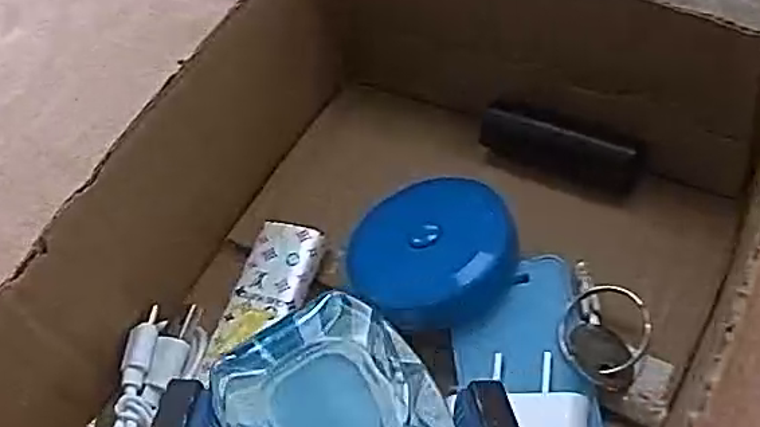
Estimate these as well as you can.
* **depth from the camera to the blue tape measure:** 23 cm
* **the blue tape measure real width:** 5 cm
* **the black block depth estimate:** 25 cm
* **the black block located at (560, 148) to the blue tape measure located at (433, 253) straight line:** 6 cm
